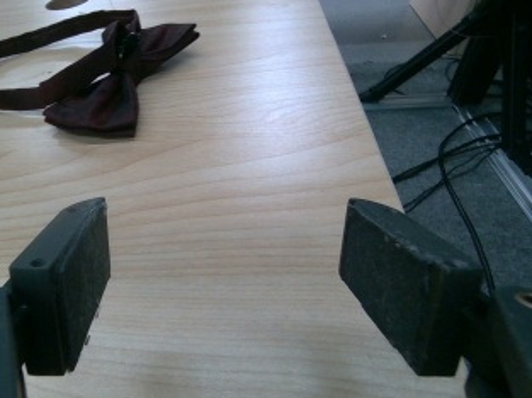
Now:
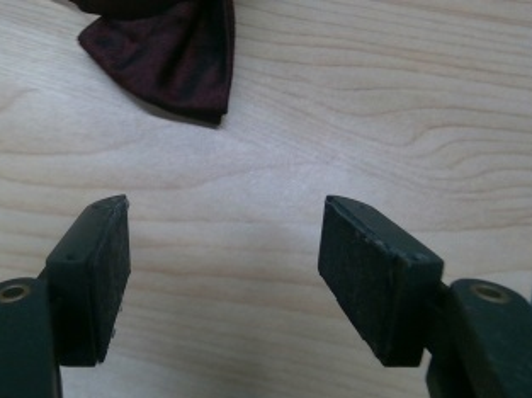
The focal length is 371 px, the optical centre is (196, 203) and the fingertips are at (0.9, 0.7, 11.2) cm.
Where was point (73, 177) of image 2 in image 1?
[36, 182]
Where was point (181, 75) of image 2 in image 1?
[105, 113]
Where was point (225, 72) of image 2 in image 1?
[131, 105]
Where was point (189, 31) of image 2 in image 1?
[111, 96]
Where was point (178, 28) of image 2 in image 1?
[103, 94]
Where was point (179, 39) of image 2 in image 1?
[104, 99]
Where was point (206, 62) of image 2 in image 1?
[120, 103]
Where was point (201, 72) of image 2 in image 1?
[117, 107]
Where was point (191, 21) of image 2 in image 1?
[111, 91]
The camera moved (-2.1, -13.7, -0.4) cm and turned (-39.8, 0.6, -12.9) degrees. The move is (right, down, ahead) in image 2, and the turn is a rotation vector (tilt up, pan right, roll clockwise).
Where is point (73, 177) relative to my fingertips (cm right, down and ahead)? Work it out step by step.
Same point in image 1: (36, 182)
Lens distortion: small
Corrected for the turn = (36, 182) rotated by (39.8, -0.6, 12.9) degrees = (13, -204)
Disparity in y = -204 − 177 = -381 px
Pixels from centre = -204 − 203 = -407 px
Depth = (focal length × move down − pixels from centre × move ahead) / disparity = (371 × (-13.7) − (-407) × (-0.4)) / (-381) = (-5082.7 − 162.8) / (-381) = -5245.5 / (-381) = 13.8 cm
Right of the camera = (x − centre x) × depth / focal length = (73 − 196) × 13.8 / 371 = -4.6 cm
Down from the camera = (y − centre y) × depth / focal length = (177 − 203) × 13.8 / 371 = -1.0 cm
Offset = (right, down, depth) − fingertips = (-4.6, -1.0, 13.8) − (0.9, 0.7, 11.2) = (-5.5, -1.7, 2.6) cm
Is that point where the fingertips would close? no
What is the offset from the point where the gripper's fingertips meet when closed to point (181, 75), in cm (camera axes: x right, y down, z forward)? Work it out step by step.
Same point in image 1: (105, 113)
Lens distortion: small
Corrected for the turn = (105, 113) rotated by (39.8, -0.6, 12.9) degrees = (119, -337)
Disparity in y = -337 − 75 = -412 px
Pixels from centre = -337 − 203 = -540 px
Depth = (focal length × move down − pixels from centre × move ahead) / disparity = (371 × (-13.7) − (-540) × (-0.4)) / (-412) = (-5082.7 − 216) / (-412) = -5298.7 / (-412) = 12.9 cm
Right of the camera = (x − centre x) × depth / focal length = (181 − 196) × 12.9 / 371 = -0.5 cm
Down from the camera = (y − centre y) × depth / focal length = (75 − 203) × 12.9 / 371 = -4.5 cm
Offset = (right, down, depth) − fingertips = (-0.5, -4.5, 12.9) − (0.9, 0.7, 11.2) = (-1.4, -5.2, 1.7) cm
Is that point where the fingertips would close? no
